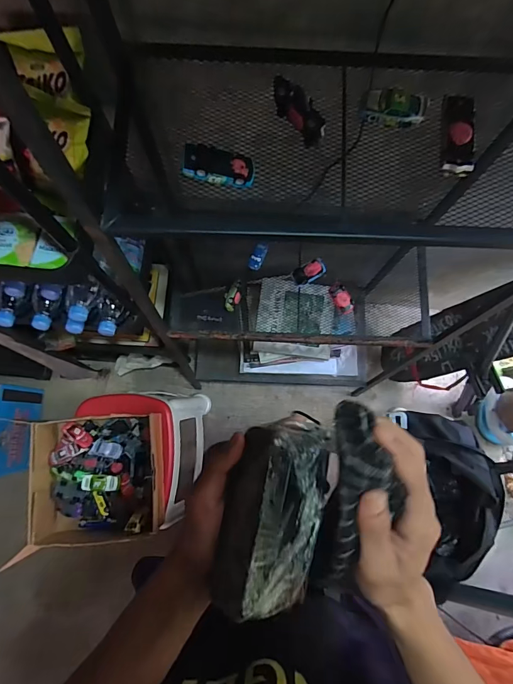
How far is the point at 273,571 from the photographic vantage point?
10.15 inches

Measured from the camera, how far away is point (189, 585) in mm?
278

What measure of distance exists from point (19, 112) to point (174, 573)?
36.3 cm

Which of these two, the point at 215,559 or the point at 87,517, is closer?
the point at 215,559

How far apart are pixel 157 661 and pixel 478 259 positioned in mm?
1200

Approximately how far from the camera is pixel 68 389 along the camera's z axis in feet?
4.43

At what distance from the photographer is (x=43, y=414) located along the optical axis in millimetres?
1327

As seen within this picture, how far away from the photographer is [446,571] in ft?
2.40

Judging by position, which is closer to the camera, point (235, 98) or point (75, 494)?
point (235, 98)

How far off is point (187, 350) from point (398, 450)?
1.18 metres

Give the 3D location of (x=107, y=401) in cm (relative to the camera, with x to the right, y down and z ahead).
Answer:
(-37.2, 14.9, 94.2)

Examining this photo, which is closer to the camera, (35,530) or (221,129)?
(221,129)

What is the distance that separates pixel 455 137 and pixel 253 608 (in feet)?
1.63

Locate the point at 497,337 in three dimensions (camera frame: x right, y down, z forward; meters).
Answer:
(0.577, -0.010, 0.909)

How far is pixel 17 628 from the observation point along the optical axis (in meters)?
1.22

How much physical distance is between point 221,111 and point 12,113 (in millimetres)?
389

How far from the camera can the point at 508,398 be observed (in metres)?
1.23

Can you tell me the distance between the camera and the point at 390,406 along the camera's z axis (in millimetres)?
1377

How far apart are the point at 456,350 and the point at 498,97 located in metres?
0.80

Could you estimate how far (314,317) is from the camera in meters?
1.12

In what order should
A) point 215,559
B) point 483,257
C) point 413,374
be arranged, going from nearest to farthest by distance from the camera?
point 215,559, point 483,257, point 413,374

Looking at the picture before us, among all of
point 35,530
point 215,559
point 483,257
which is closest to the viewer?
point 215,559

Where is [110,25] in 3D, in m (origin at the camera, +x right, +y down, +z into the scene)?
(-0.171, -0.371, 0.452)
